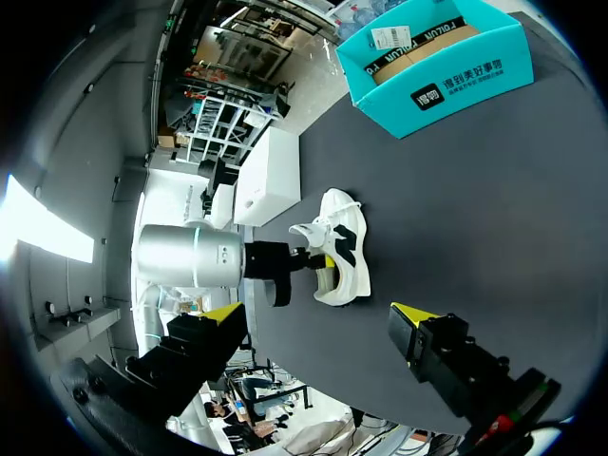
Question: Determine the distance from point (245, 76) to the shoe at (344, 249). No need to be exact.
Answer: Roughly 3.9m in a straight line.

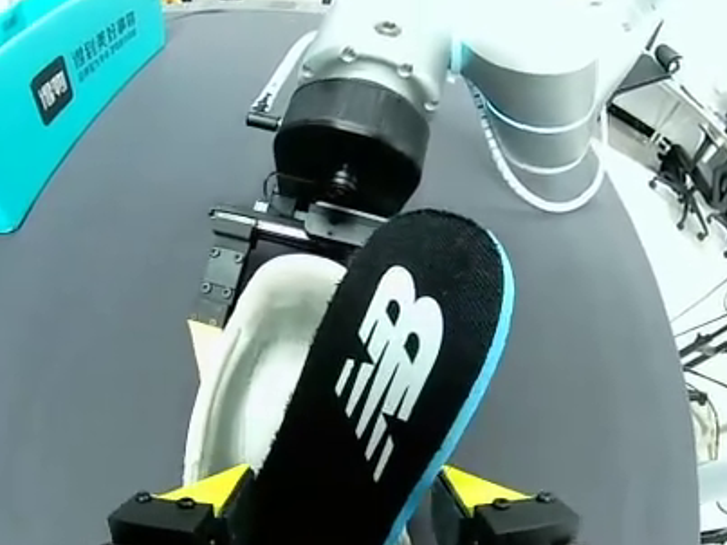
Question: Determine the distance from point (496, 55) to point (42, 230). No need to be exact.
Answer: Roughly 0.4m in a straight line.

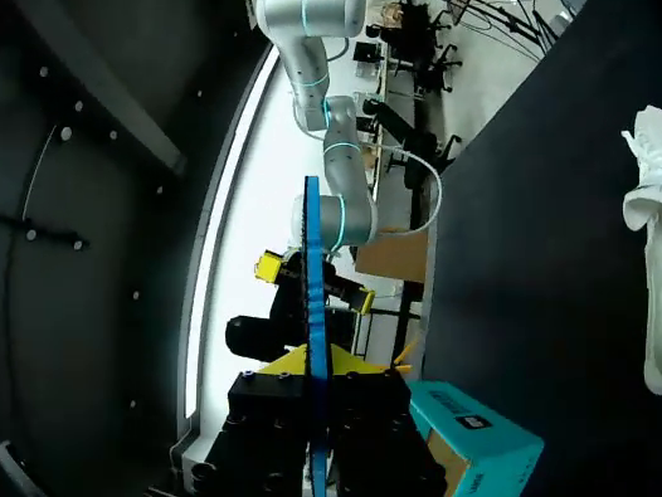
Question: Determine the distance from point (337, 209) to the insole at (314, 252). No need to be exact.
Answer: Roughly 0.4m in a straight line.

